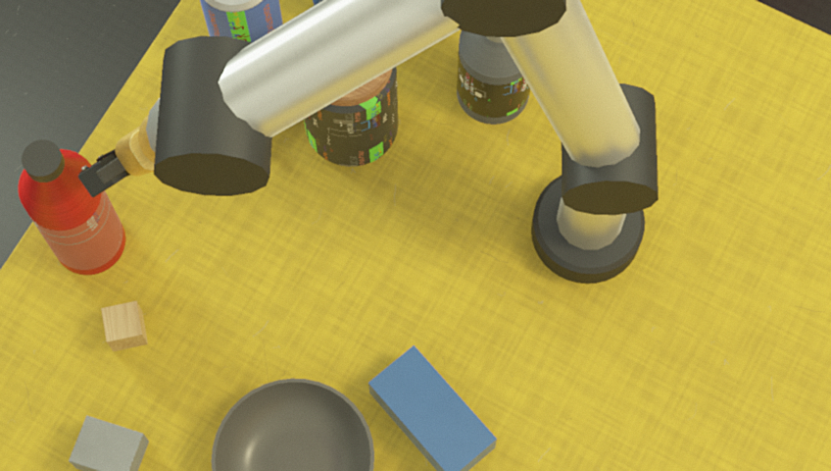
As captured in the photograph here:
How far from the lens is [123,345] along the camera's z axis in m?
1.34

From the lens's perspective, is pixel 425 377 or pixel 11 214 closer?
pixel 425 377

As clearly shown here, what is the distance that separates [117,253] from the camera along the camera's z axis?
1.36 metres

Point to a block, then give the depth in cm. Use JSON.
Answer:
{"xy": [124, 326], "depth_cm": 132.5}

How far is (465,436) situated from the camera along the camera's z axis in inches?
50.69

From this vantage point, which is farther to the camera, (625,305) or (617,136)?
(625,305)

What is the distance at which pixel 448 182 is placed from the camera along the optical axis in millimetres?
1399

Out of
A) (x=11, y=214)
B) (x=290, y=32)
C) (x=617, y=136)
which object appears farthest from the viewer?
(x=11, y=214)

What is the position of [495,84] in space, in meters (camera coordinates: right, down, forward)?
(0.067, -0.126, 1.340)

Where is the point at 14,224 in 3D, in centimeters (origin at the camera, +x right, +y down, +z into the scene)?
(-55.9, -1.6, 222.2)

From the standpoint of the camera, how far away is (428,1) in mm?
922

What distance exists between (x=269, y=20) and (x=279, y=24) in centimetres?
3.3

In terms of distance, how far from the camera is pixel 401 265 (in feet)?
4.51

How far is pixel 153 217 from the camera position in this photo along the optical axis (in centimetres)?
138.9

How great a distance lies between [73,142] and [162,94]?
1.31 meters

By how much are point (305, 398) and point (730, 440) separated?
354mm

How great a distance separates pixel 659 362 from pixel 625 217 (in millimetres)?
125

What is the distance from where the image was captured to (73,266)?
135.2cm
